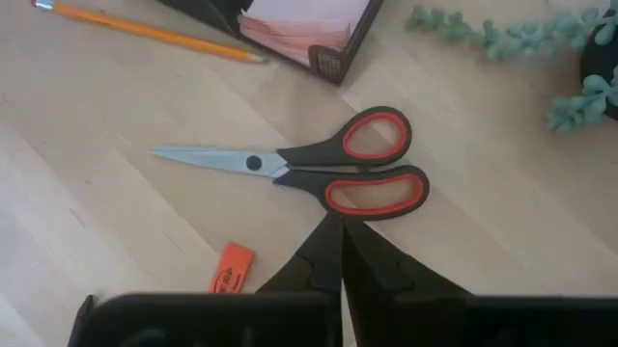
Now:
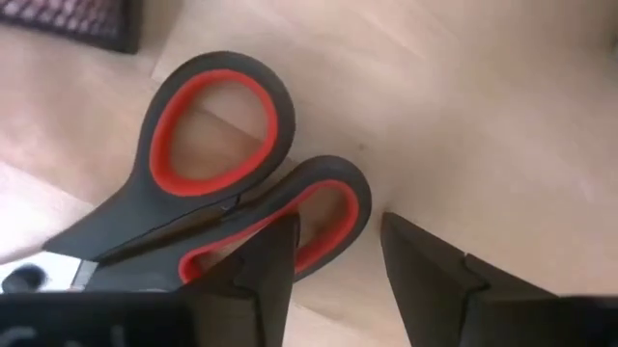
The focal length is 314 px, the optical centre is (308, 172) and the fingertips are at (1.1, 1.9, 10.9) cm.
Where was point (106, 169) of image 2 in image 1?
[305, 132]
